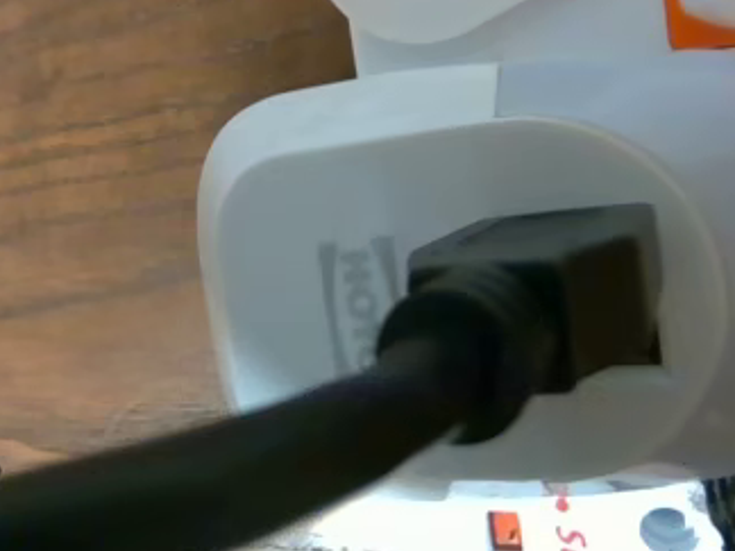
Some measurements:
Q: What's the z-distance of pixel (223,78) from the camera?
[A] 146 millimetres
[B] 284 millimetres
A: [A]
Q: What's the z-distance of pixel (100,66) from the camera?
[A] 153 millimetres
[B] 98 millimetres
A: [A]
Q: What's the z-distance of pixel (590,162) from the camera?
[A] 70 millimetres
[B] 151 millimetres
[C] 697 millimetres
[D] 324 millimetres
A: [A]
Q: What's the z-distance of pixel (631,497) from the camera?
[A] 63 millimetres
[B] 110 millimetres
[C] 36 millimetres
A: [B]
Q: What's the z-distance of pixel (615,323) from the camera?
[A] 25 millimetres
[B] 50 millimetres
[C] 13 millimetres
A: [B]
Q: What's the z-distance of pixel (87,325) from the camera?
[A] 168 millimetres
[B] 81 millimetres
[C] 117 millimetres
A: [A]
